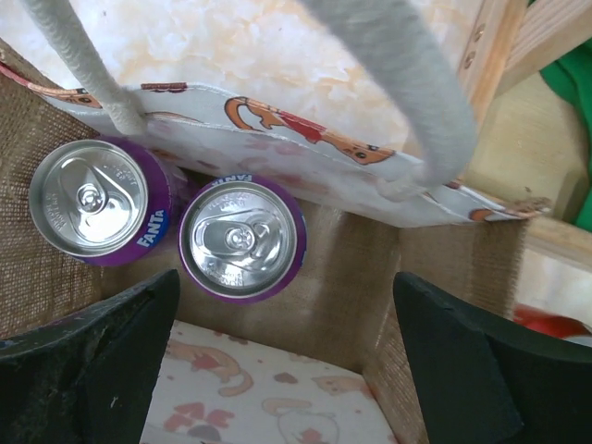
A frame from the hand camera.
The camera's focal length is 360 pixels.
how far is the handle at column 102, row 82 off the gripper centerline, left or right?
Probably 5.8 cm left.
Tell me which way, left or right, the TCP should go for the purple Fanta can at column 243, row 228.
Left for the purple Fanta can at column 243, row 228.
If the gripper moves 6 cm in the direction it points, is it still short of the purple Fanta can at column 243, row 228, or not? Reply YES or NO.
NO
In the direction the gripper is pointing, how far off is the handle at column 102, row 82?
About 2.8 cm, forward only.
